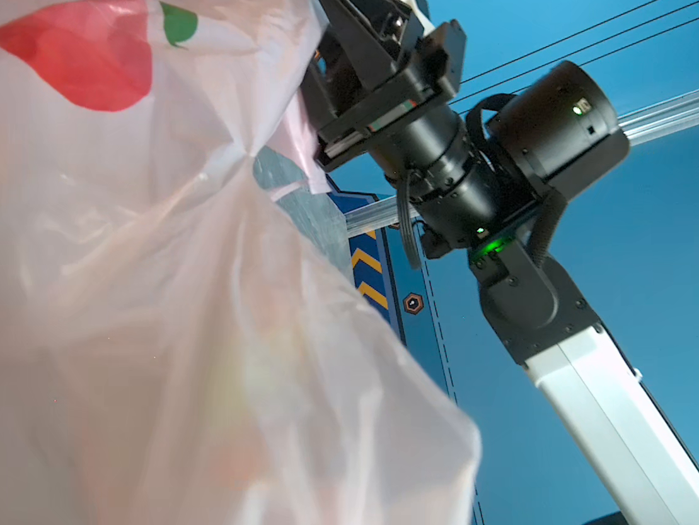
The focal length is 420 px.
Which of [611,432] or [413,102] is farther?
[611,432]

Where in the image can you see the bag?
(54, 274)

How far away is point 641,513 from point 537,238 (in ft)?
0.612

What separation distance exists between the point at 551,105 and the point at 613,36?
0.574 metres

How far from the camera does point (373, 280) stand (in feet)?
3.261

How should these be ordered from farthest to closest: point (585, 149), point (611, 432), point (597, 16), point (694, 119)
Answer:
1. point (694, 119)
2. point (597, 16)
3. point (611, 432)
4. point (585, 149)

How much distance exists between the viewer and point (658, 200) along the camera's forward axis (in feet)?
2.763

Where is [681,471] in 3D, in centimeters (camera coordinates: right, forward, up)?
(20.9, 29.2, -12.4)

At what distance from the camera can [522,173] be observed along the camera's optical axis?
0.910 feet

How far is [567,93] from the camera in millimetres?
261

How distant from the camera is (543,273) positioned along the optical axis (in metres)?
0.281

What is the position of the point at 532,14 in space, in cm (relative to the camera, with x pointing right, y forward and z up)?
(26.3, 63.6, 33.9)

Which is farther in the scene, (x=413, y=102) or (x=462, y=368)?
(x=462, y=368)

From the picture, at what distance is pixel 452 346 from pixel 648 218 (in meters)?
0.423

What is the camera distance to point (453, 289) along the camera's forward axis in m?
0.930

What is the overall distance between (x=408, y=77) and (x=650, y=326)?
764 mm

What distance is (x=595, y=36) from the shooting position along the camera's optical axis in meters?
0.691

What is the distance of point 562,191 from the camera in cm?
27.8
